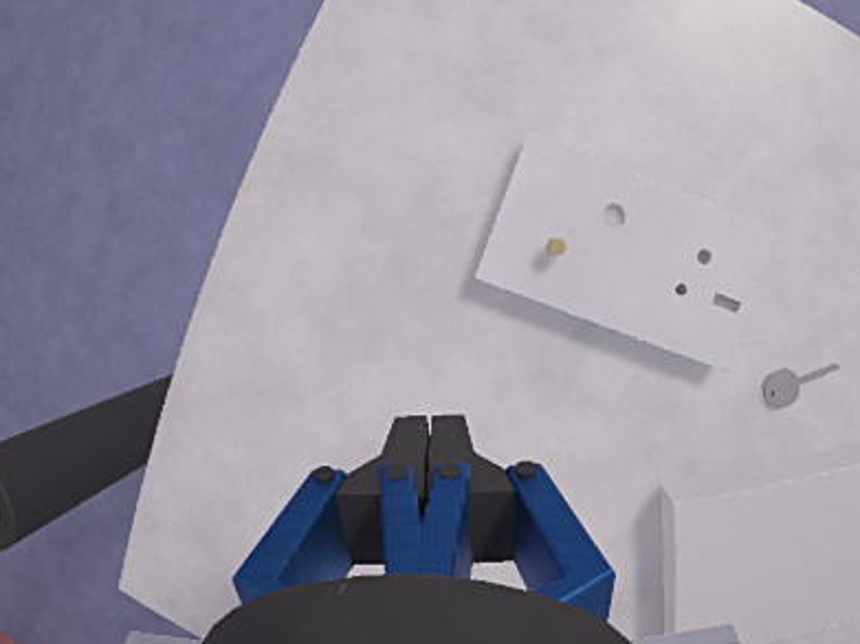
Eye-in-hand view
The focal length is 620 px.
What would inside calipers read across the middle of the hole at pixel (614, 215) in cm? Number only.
1.4

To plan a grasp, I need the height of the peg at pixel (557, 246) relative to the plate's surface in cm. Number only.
1.6

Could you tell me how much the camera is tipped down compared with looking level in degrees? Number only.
80

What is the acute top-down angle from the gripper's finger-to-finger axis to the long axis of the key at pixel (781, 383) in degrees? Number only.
14

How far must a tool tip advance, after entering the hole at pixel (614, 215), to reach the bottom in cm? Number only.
0.5

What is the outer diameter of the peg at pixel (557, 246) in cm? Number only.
1.0

